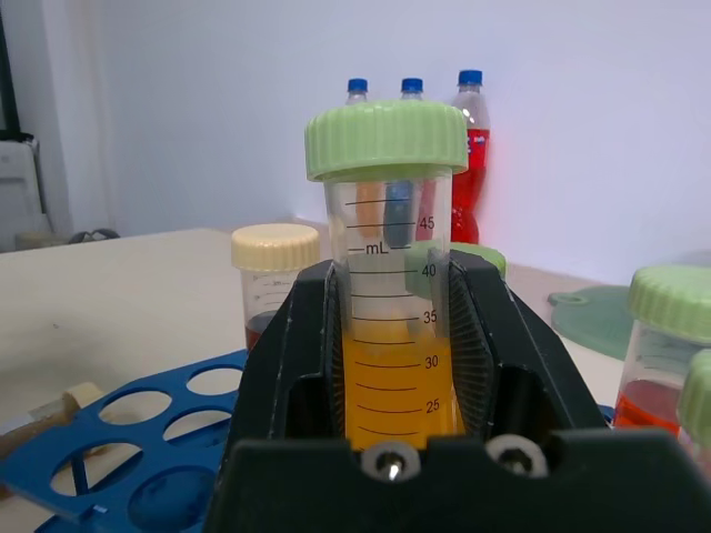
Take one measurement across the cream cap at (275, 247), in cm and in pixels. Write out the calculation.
Real span ≈ 3.4 cm
Edges: (231, 247), (319, 247)
Span in the image = 319 - 231 = 88 px
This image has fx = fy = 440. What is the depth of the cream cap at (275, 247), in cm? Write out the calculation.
Distance = focal length * real span / span in the image = 440 * 3.4 / 88 = 17.0 cm
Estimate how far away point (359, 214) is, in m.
0.085
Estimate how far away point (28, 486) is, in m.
0.131
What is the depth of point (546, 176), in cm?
56.3
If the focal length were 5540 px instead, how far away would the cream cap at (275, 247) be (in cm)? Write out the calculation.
Distance = focal length * real span / span in the image = 5540 * 3.4 / 88 = 214.0 cm
